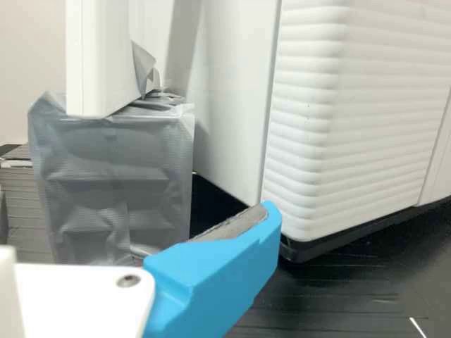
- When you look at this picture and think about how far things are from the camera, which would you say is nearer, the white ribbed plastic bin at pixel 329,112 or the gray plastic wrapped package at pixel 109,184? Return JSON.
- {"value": "white ribbed plastic bin"}
